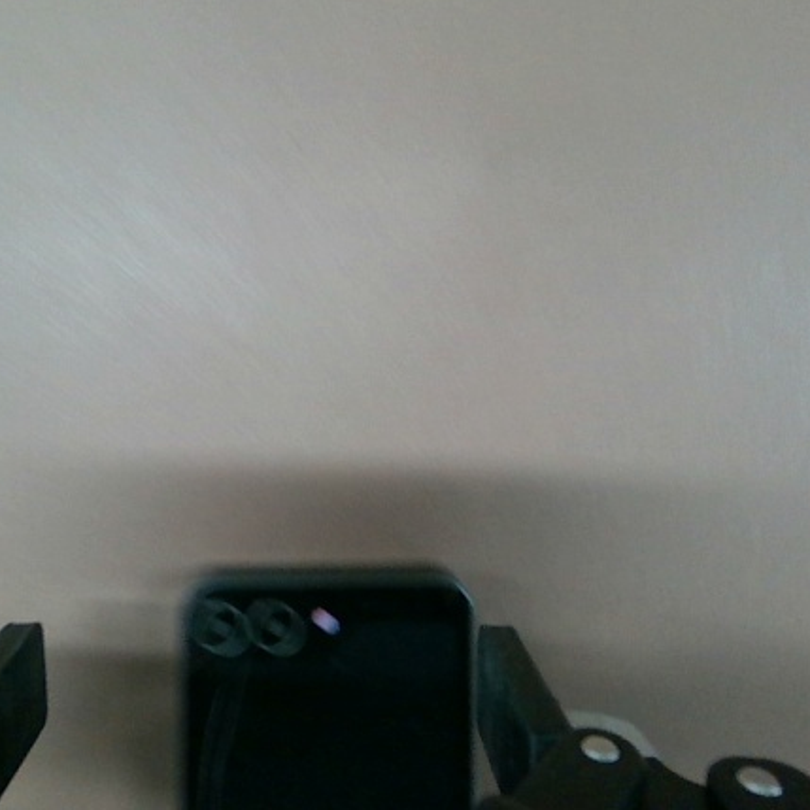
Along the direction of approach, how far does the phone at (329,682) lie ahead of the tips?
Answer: 0.3in
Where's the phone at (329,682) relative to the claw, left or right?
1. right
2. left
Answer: 1. right
